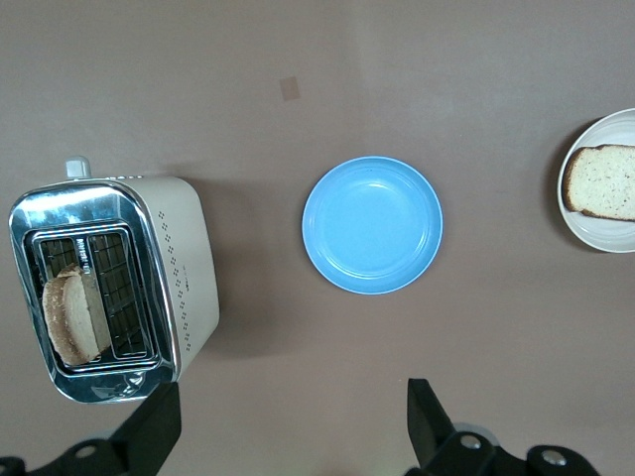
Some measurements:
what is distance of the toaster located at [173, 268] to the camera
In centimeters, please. Approx. 43.1 cm.
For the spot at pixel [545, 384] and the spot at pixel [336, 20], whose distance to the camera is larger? The spot at pixel [545, 384].
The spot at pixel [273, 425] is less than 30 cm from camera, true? No.
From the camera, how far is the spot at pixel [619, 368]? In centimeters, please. Approx. 60.1 cm.
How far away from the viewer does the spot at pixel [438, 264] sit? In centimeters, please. Approx. 57.7 cm.
